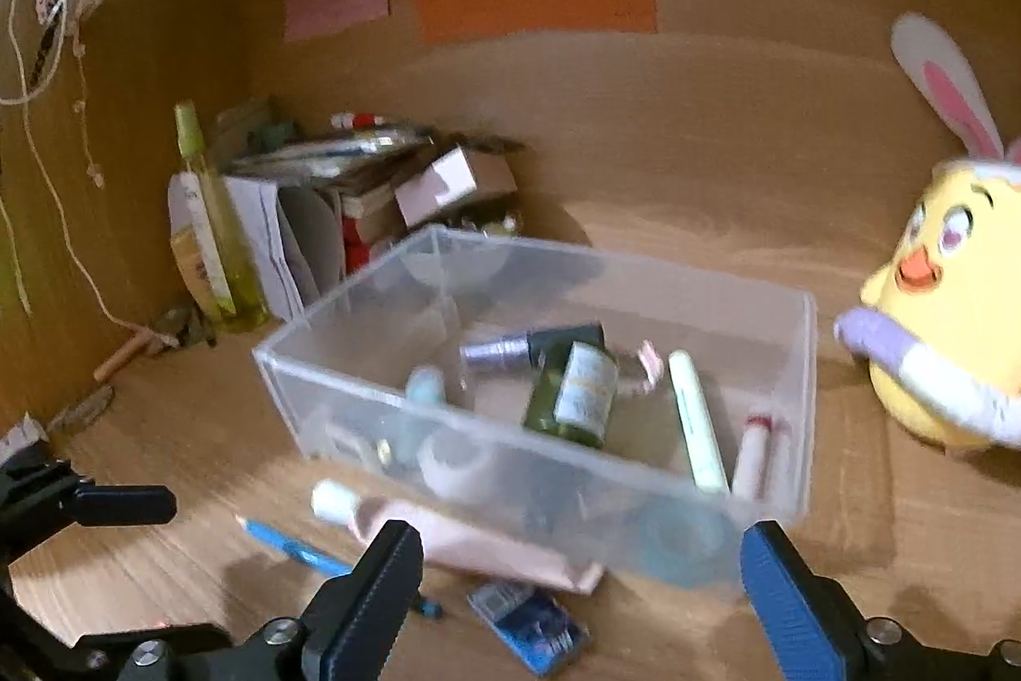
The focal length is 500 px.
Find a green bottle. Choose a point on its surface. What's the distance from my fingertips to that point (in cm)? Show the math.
Where the fingertips would meet: at (582, 540), depth ≈ 12.9 cm
Green bottle: at (576, 387), depth ≈ 23.7 cm
Ahead = object depth - fingertip depth = 23.7 - 12.9 = 10.8 cm
Right of the fingertips ≈ -0.2 cm
Down from the fingertips ≈ -4.3 cm
Distance = √(ahead² + right² + down²) = √(10.8² + (-0.2)² + (-4.3)²) = 11.6 cm
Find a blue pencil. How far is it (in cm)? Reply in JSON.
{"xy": [259, 530], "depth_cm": 22.1}
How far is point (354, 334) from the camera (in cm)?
28.0
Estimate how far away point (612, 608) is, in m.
0.203
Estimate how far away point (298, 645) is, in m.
0.068
